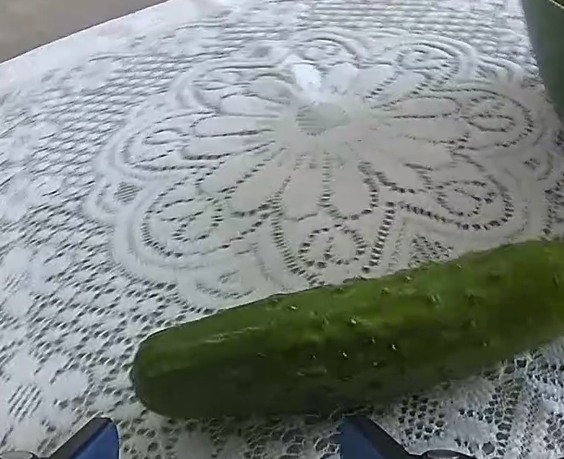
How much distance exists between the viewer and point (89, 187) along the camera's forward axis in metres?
0.319

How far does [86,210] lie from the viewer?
30.5 cm

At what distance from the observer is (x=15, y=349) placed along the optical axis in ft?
0.788

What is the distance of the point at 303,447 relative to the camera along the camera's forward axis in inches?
7.48

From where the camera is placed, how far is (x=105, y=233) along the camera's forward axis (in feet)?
0.954

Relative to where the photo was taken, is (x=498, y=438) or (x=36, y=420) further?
(x=36, y=420)

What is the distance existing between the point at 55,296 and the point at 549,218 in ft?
0.733

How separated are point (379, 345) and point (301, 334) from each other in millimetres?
23

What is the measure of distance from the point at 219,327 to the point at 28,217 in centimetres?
17.6

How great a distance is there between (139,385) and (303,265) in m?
0.094

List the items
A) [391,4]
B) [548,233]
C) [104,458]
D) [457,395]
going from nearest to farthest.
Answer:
1. [104,458]
2. [457,395]
3. [548,233]
4. [391,4]

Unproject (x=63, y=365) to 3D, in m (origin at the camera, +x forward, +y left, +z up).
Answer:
(0.231, 0.088, -0.054)

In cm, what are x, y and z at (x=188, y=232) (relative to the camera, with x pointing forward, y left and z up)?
(28.0, 4.3, -0.1)

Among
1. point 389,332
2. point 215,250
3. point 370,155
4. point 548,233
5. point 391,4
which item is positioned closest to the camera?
point 389,332

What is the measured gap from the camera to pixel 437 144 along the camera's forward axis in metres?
0.301

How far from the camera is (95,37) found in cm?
50.1

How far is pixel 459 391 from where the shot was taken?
0.196 meters

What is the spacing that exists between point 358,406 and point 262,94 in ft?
0.724

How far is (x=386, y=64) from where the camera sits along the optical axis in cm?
37.3

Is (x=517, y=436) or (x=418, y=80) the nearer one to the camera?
(x=517, y=436)

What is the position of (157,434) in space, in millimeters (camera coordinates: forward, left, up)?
(201, 43, -71)

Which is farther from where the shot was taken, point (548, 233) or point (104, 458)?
point (548, 233)
